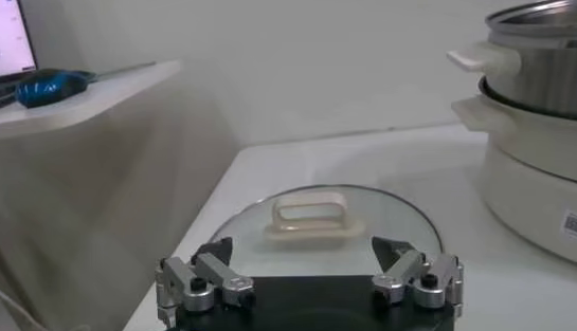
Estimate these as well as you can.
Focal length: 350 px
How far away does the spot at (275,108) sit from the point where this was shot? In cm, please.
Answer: 72 centimeters.
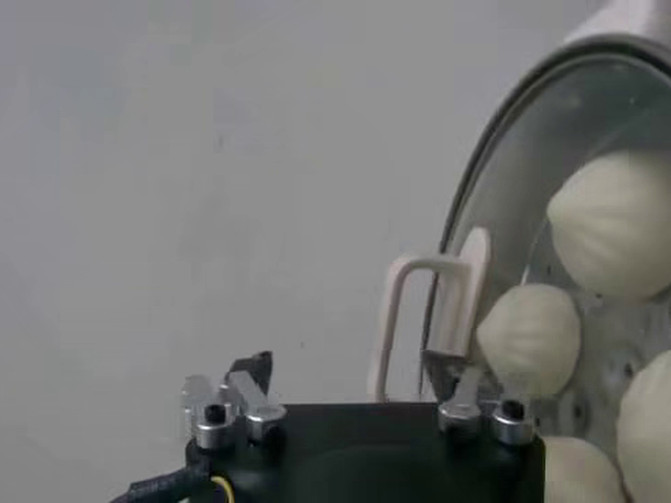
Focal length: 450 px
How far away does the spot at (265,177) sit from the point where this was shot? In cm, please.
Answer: 54 centimeters.
